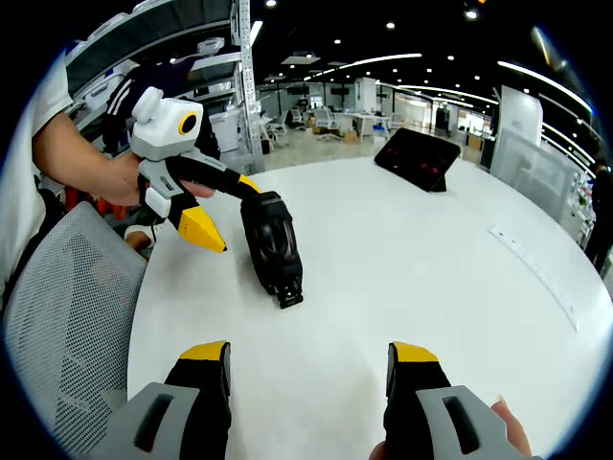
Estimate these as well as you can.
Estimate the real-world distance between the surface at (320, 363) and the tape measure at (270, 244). 11.0 cm
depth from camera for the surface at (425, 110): 408.8 cm
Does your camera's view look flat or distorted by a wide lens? Distorted, with fisheye curving
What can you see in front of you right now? I see a white table with a dark tablet-like object and a white strip on it, a person at the left holding a white, black and yellow device, and a large office-like room behind.
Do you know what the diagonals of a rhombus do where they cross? They bisect each other at right angles.
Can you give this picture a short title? Grippers at a White Table
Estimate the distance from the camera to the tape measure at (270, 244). 17.7 cm
